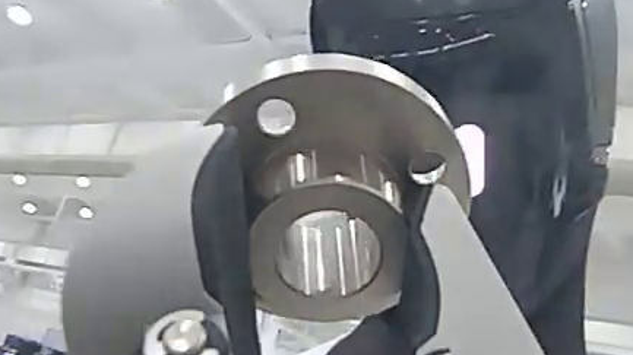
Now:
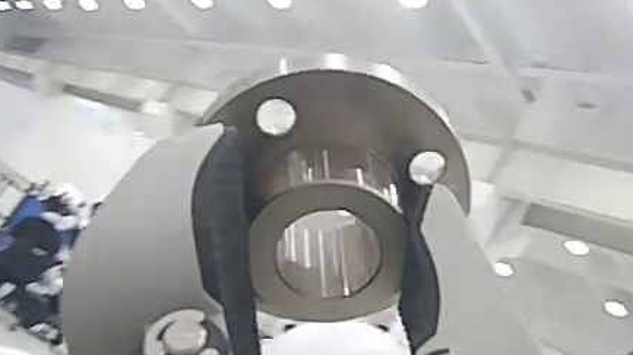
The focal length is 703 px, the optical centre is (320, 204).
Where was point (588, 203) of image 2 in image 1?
hidden
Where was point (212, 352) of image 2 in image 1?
on the gripper
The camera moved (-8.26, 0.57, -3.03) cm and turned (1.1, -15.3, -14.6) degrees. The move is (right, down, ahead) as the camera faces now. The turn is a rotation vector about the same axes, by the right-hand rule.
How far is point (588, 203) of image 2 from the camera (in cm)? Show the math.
In image 1: hidden, so can't triangulate
Depth by eye: about 651.3 cm
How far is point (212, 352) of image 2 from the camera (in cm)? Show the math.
In image 1: it moves with the camera, so can't triangulate
Depth by eye: about 9.1 cm
